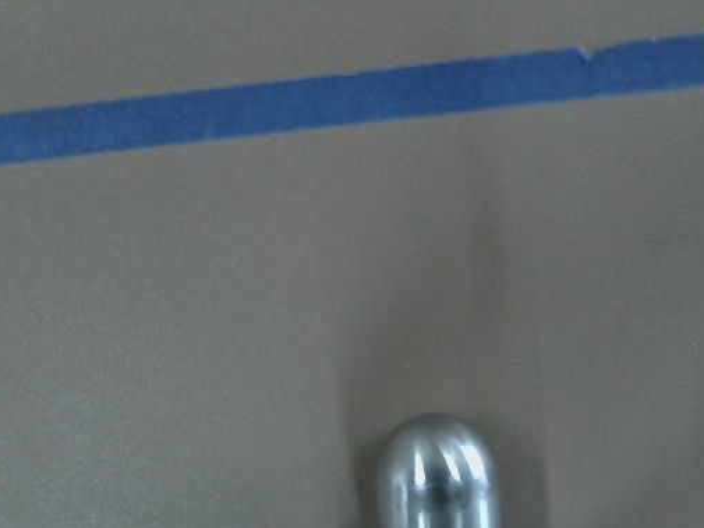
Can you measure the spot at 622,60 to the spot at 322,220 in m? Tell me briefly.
Looks like 0.066 meters.
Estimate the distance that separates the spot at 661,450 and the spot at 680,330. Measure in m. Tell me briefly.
Roughly 0.028 meters in a straight line.
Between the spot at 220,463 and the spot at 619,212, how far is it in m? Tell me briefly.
0.101 meters
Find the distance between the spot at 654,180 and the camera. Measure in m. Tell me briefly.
It's 0.127 meters away.
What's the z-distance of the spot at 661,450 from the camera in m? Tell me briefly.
I'd estimate 0.138 meters.
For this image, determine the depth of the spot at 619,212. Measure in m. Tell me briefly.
Roughly 0.129 meters.
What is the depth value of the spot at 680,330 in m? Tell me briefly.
It's about 0.133 meters away.
